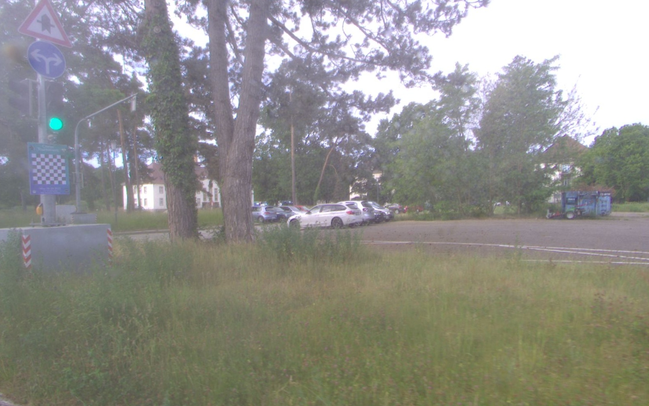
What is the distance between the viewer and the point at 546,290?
4.96m

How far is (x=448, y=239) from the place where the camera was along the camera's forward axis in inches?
489

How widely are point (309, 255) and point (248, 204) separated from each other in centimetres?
357

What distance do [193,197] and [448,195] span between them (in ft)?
64.0

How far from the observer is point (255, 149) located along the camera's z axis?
1040cm

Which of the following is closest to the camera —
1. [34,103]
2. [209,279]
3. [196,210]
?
[209,279]

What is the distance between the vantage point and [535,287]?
4964mm

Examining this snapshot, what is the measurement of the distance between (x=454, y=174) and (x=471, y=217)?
3212 mm

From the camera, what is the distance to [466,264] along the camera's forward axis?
20.4 ft

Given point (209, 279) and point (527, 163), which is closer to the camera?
point (209, 279)

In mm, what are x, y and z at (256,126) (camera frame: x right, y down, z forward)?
(-1770, -1895, 10349)

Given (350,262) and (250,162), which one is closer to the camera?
(350,262)

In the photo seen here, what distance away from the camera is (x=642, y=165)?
2420 inches

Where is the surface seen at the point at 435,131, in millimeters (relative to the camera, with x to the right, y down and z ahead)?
(7797, -4845, 28513)

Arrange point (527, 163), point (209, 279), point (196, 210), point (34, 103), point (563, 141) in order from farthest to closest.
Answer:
point (563, 141), point (527, 163), point (196, 210), point (34, 103), point (209, 279)

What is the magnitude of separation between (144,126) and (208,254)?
57.6 m

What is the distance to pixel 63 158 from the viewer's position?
710cm

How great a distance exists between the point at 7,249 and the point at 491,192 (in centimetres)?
2692

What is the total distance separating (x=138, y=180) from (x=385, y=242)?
2255 inches

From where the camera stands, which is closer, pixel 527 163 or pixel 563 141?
pixel 527 163

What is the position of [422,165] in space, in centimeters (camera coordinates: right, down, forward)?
(695, -252, 2883)

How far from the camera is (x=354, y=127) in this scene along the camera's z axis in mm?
15567

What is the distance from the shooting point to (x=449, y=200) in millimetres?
29780
